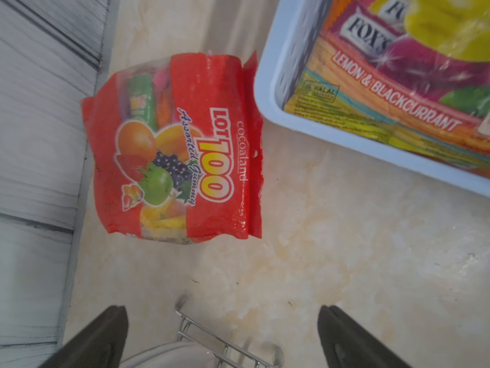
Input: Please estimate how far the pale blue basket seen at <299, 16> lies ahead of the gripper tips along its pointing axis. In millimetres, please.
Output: 63 millimetres
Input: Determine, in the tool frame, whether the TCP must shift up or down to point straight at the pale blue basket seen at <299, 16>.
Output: up
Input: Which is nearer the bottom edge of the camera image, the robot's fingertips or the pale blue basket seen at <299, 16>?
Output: the robot's fingertips
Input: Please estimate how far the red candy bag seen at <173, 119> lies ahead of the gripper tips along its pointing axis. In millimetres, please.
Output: 100 millimetres
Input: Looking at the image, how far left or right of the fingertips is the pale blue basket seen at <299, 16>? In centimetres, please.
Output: right: 4 centimetres
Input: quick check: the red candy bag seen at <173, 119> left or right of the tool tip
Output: left
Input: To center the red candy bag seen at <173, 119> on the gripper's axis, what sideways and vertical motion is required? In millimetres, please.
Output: left: 32 millimetres, then up: 65 millimetres
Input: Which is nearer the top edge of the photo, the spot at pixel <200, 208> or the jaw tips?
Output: the spot at pixel <200, 208>
